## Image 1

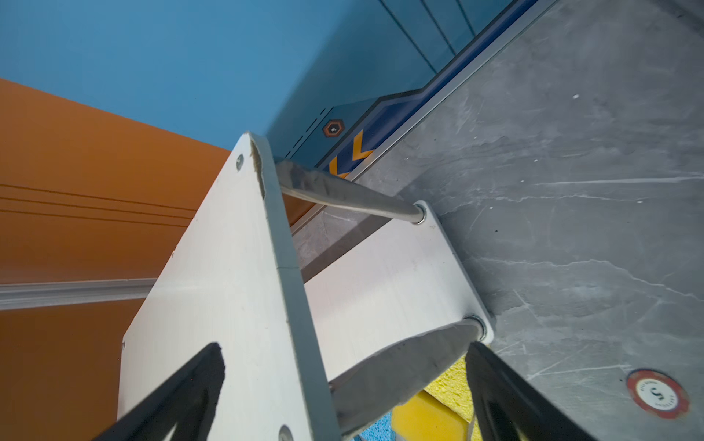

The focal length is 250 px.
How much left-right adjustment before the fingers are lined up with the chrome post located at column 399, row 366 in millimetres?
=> right by 42 millimetres
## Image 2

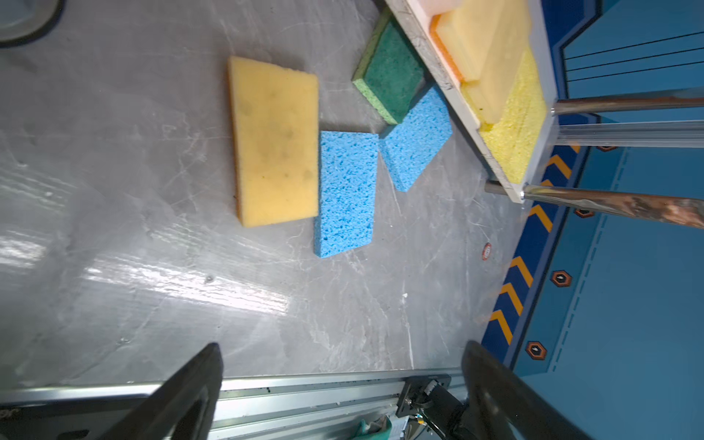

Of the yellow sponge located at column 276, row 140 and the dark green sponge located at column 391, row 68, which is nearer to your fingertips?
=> the yellow sponge
